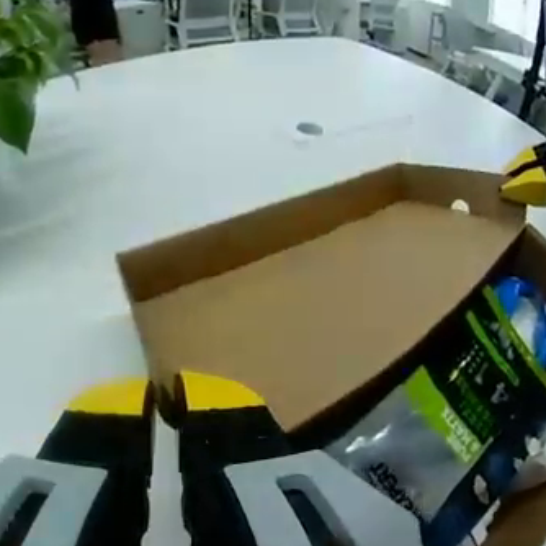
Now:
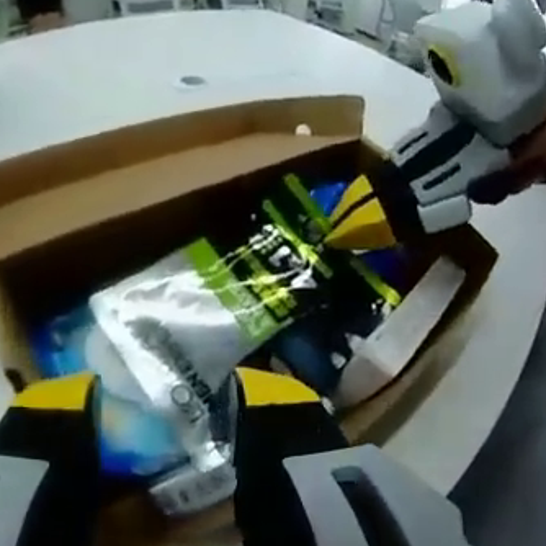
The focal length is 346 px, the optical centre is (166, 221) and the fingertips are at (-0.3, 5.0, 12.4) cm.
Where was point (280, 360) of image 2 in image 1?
[480, 477]
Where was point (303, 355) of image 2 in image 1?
[495, 466]
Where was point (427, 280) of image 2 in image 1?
out of view
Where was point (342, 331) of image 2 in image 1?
[523, 435]
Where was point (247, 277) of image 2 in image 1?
[459, 402]
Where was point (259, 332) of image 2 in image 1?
[469, 456]
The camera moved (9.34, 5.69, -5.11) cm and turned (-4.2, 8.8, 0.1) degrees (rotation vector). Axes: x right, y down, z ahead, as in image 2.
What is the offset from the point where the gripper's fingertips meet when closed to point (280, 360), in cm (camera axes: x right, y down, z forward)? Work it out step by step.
In image 1: (480, 477)
Lens distortion: too large to triangulate
Estimated depth ≈ 16.8 cm
Right of the camera ≈ 6.1 cm
Down from the camera ≈ 7.5 cm
Offset = (right, down, depth) − fingertips = (6.1, 7.5, 16.8) − (-0.3, 5.0, 12.4) = (6.4, 2.5, 4.4) cm
Between the fingers? no
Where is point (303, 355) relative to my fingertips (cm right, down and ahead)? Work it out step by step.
In image 1: (495, 466)
Lens distortion: too large to triangulate
Estimated depth ≈ 16.8 cm
Right of the camera ≈ 7.4 cm
Down from the camera ≈ 7.3 cm
Offset = (right, down, depth) − fingertips = (7.4, 7.3, 16.8) − (-0.3, 5.0, 12.4) = (7.7, 2.3, 4.4) cm
Between the fingers? no
